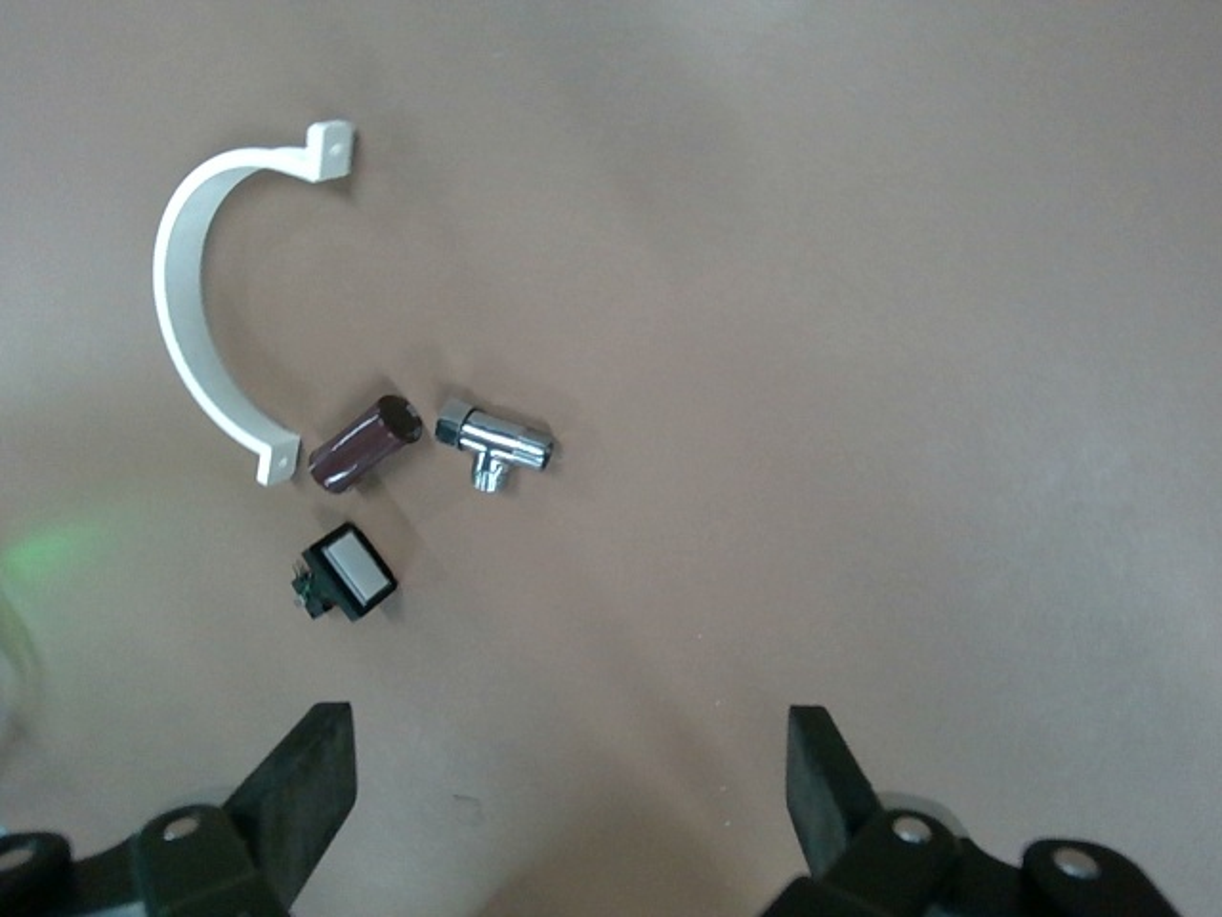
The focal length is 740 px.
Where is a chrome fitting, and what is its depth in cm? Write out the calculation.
Pixel: (493, 446)
Edges: (436, 432), (534, 469)
Apparent span = sqrt((534 - 436)^2 + (469 - 432)^2) = 105 px
Real span: about 5.4 cm
Depth = focal length * real span / apparent span = 740 * 5.4 / 105 = 38.1 cm
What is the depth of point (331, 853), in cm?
55.1
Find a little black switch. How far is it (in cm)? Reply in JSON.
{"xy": [344, 575], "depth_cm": 41.8}
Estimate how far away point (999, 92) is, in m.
0.28
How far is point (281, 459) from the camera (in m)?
0.42
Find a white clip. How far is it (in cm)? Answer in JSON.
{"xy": [182, 287], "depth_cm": 40.3}
